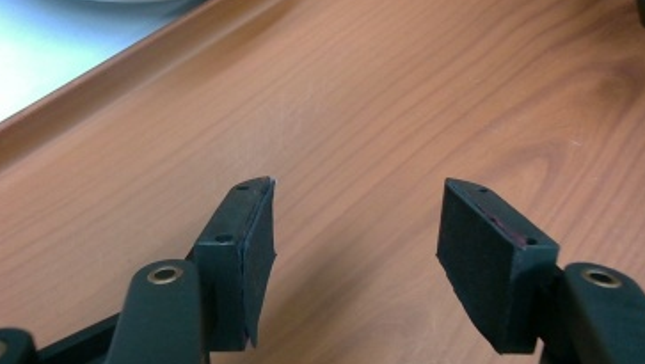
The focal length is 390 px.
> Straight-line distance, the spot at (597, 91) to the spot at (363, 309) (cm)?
Roughly 15.6 centimeters
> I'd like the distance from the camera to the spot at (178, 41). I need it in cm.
Roughly 15.7 centimeters
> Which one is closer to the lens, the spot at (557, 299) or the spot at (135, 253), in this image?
The spot at (557, 299)
